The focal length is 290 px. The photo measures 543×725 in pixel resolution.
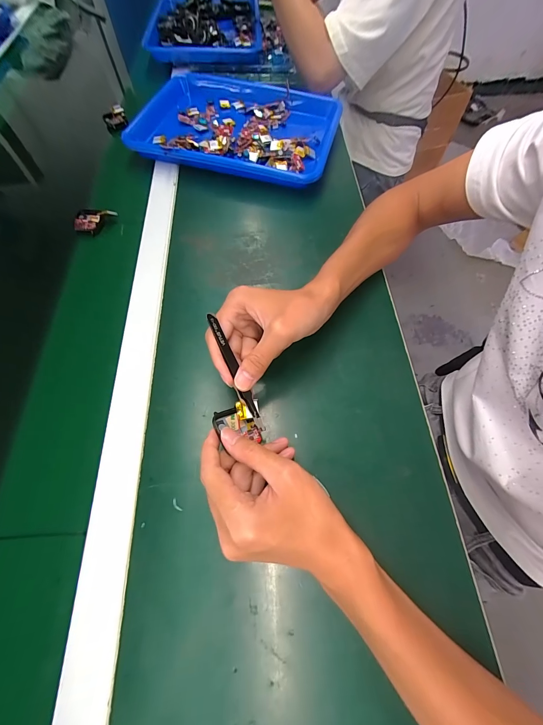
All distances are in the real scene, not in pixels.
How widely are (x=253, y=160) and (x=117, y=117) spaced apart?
0.974 ft

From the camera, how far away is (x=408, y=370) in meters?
0.334

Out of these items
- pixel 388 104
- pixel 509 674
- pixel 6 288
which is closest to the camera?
pixel 388 104

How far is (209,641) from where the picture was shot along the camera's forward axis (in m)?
0.229

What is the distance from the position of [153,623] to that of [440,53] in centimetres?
103.8

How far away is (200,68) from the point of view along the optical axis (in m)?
0.619

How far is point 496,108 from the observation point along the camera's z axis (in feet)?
5.861

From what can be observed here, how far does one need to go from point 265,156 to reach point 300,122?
149mm

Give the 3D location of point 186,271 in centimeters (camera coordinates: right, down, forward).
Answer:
(-11.4, -12.3, 38.8)

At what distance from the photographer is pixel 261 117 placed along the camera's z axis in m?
0.531

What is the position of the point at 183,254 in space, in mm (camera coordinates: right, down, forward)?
(-123, -150, 400)

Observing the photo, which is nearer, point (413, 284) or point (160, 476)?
point (160, 476)

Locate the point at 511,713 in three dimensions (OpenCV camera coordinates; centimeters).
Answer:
(15.4, 22.4, 18.4)

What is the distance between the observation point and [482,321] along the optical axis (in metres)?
1.175

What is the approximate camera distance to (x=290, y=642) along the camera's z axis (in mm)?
229

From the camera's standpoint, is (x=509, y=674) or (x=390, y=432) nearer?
(x=390, y=432)

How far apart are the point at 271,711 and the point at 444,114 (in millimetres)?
1677

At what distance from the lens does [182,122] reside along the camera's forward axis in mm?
521

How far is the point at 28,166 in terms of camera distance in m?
1.834

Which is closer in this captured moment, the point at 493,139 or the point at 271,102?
the point at 493,139

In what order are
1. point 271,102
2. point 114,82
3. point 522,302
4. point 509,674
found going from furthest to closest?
point 114,82
point 509,674
point 271,102
point 522,302

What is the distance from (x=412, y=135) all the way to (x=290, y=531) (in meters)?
0.946

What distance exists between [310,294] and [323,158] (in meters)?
0.332
